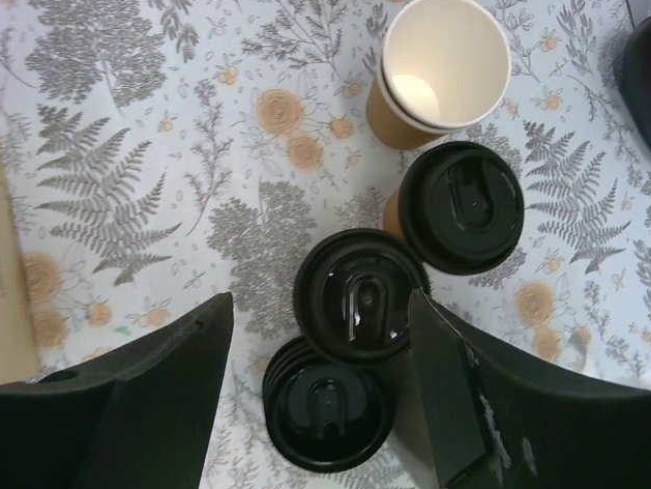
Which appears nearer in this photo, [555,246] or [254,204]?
[254,204]

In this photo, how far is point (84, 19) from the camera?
33.1cm

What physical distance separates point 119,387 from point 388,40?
25.7 cm

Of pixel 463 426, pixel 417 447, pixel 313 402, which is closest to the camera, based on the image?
pixel 463 426

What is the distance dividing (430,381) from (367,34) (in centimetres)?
33.6

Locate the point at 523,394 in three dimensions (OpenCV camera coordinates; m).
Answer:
(0.031, 0.024, 0.064)

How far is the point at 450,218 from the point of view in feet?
0.83

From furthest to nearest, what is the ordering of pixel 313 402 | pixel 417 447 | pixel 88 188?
1. pixel 88 188
2. pixel 313 402
3. pixel 417 447

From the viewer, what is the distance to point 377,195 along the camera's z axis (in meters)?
0.36

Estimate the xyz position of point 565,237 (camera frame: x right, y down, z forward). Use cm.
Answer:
(22.7, -0.6, 38.3)

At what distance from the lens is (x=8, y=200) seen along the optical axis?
0.32 m

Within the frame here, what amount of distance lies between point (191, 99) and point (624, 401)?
1.173ft

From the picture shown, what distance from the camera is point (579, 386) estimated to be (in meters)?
0.07

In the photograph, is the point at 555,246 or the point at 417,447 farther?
the point at 555,246

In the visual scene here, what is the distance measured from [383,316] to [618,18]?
405 mm

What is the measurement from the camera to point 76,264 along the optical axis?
0.32 metres

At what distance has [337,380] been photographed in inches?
11.53

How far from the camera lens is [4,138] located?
0.32 metres

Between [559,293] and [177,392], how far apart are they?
1.254ft

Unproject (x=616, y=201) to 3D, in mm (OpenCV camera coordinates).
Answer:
(283, -42, 393)

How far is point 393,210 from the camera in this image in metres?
0.29

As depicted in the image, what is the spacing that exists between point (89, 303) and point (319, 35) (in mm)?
296

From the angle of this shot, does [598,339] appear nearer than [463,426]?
No
